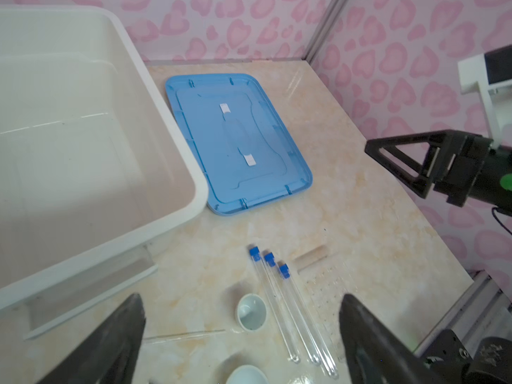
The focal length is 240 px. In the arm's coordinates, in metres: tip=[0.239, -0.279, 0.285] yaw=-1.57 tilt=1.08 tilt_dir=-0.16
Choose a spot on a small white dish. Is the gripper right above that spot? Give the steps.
Small white dish: at (251, 308)
Where the gripper would land: (174, 333)
Gap right in the picture: about 0.105 m
Gap up in the picture: about 0.029 m
Picture right, in the arm's axes = (cos(yaw), sin(yaw)) = (cos(-1.57), sin(-1.57)) = (0.001, -1.000)
Picture up, in the arm's axes = (-sin(yaw), cos(yaw)) = (1.000, 0.001)
Move = gap right * picture right + gap up * picture up = 0.105 * (0.001, -1.000) + 0.029 * (1.000, 0.001) = (0.029, -0.105) m
Target = tip + move = (0.239, -0.279) + (0.029, -0.105) = (0.268, -0.384) m
Distance to move = sqrt(0.029^2 + (-0.105)^2) = 0.109 m
Lined up (within 0.02 m)? 0.109 >= 0.02, so no
